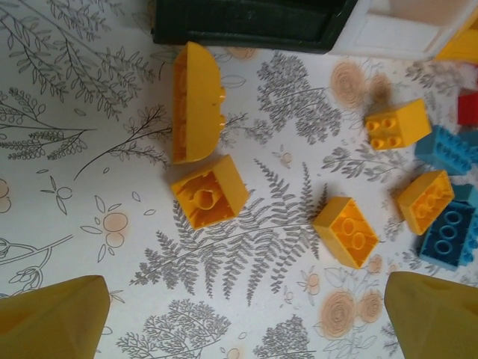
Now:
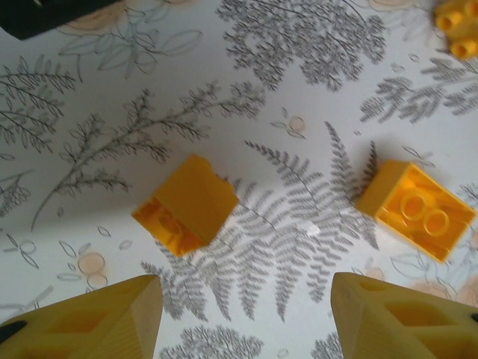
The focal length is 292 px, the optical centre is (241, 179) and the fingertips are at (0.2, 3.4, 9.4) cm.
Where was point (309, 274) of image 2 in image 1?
[274, 269]
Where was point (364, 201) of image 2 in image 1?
[319, 219]
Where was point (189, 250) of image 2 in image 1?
[206, 225]
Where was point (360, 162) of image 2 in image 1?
[317, 195]
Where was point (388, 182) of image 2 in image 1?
[336, 208]
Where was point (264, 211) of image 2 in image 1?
[255, 212]
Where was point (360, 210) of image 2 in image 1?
[316, 225]
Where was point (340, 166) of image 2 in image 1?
[306, 194]
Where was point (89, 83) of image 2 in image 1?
[165, 83]
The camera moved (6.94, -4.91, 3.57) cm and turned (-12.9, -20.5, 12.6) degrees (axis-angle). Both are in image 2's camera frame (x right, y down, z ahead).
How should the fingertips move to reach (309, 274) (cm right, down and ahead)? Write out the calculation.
Same point in image 1: (274, 269)
Lens distortion: small
Without the rotation = (274, 269) rotated by (12.9, 20.5, -12.6) degrees = (399, 185)
Disparity in x = 399 - 309 = 90 px
Pixels from centre = 399 - 241 = 158 px
Depth = (focal length * move right - pixels from centre * move ahead) / disparity = (292 * 6.94 - 158 * 3.57) / 90 = (2026.48 - 564.06) / 90 = 1462.42 / 90 = 16.2 cm
Right of the camera = (x - centre x) * depth / focal length = (309 - 241) * 16.2 / 292 = 3.8 cm
Down from the camera = (y - centre y) * depth / focal length = (274 - 179) * 16.2 / 292 = 5.3 cm
From the fingertips = (right, down, depth) - fingertips = (3.8, 5.3, 16.2) - (0.2, 3.4, 9.4) = (3.6, 1.9, 6.8) cm
Between the fingers? no
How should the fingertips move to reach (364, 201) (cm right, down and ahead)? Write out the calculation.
Same point in image 1: (319, 219)
Lens distortion: small
Without the rotation = (319, 219) rotated by (12.9, 20.5, -12.6) degrees = (449, 119)
Disparity in x = 449 - 364 = 85 px
Pixels from centre = 449 - 241 = 208 px
Depth = (focal length * move right - pixels from centre * move ahead) / disparity = (292 * 6.94 - 208 * 3.57) / 85 = (2026.48 - 742.56) / 85 = 1283.92 / 85 = 15.1 cm
Right of the camera = (x - centre x) * depth / focal length = (364 - 241) * 15.1 / 292 = 6.4 cm
Down from the camera = (y - centre y) * depth / focal length = (201 - 179) * 15.1 / 292 = 1.1 cm
From the fingertips = (right, down, depth) - fingertips = (6.4, 1.1, 15.1) - (0.2, 3.4, 9.4) = (6.2, -2.3, 5.7) cm
Between the fingers? no
